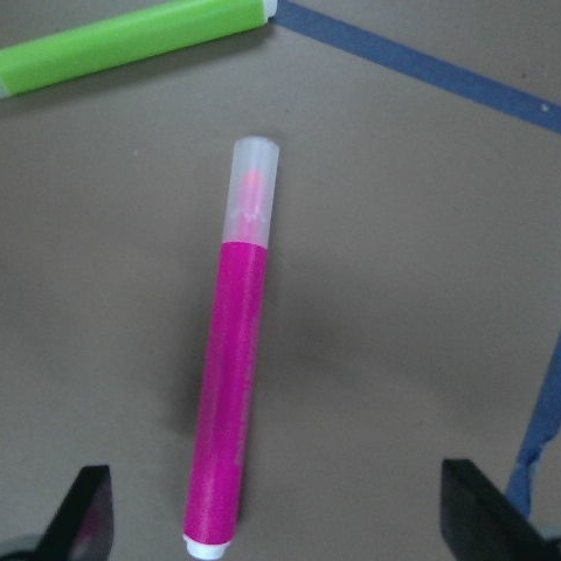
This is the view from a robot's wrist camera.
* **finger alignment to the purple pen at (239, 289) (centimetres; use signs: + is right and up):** [-1.0, 5.3]
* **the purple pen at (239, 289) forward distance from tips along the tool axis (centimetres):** 1.9
